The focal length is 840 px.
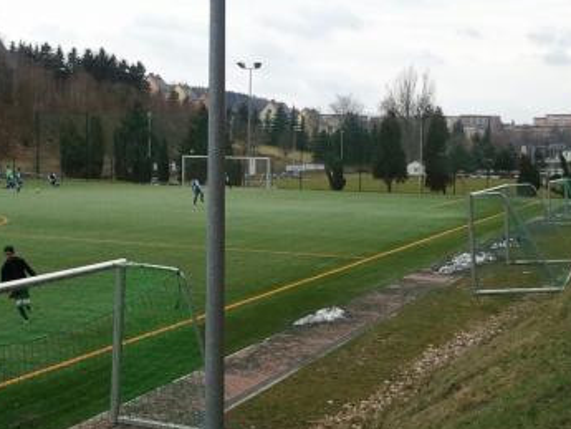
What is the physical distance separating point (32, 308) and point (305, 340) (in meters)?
4.53

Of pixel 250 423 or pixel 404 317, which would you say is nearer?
pixel 250 423

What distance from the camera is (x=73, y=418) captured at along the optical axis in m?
9.69

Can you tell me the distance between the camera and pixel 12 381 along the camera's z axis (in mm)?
10103

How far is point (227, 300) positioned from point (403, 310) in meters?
3.59

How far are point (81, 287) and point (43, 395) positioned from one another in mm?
5076

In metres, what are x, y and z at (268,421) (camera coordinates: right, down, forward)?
(-0.19, 2.41, 9.81)

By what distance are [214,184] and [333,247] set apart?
2024cm

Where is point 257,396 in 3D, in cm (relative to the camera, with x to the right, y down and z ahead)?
(-36, 231, 1070)

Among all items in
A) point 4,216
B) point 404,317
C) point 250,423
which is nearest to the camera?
point 250,423

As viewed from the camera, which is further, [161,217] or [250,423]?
[161,217]

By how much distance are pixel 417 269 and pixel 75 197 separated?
32.2 meters

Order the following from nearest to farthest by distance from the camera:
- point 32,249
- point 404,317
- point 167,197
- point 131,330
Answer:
1. point 131,330
2. point 404,317
3. point 32,249
4. point 167,197

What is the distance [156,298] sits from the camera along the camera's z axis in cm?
1291

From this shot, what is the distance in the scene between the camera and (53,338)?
41.1ft

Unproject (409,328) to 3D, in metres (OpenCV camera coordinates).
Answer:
(2.13, 1.96, 14.45)

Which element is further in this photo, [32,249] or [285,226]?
[285,226]

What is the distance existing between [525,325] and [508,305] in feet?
13.3

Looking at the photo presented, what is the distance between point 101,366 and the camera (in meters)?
11.9

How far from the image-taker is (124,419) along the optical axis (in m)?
9.56

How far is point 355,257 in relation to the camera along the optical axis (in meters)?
24.5

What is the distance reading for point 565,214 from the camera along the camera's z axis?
112 ft

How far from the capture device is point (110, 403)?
1014 centimetres
